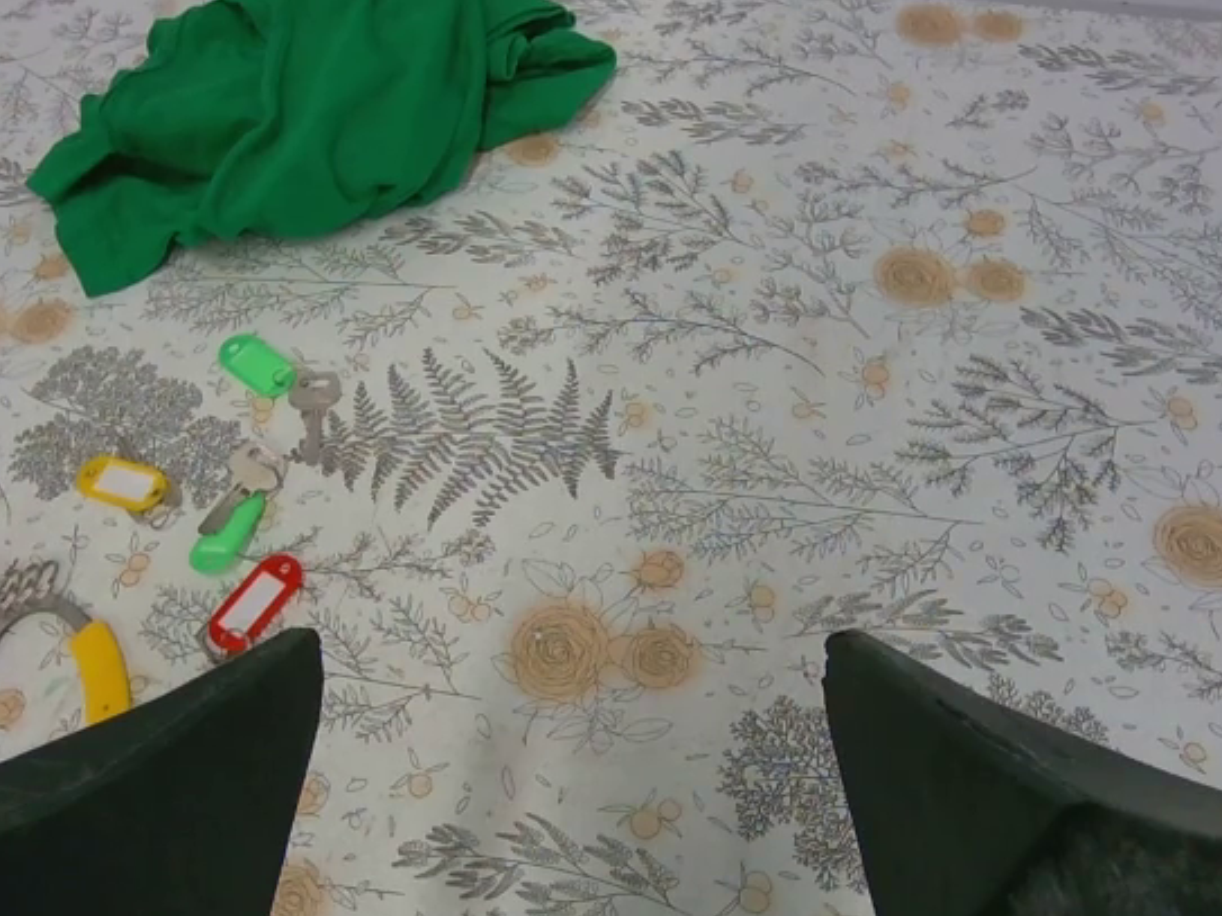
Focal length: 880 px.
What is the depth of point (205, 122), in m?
0.444
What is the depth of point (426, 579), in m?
0.383
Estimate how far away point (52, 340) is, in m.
0.452
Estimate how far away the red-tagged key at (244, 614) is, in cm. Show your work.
True span ≈ 4.9 cm
Edges: (216, 646), (295, 560)
Span in the image = √((295 - 216)² + (646 - 560)²) = 117 px
Depth = focal length × true span / span in the image = 880 × 4.9 / 117 = 36.9 cm
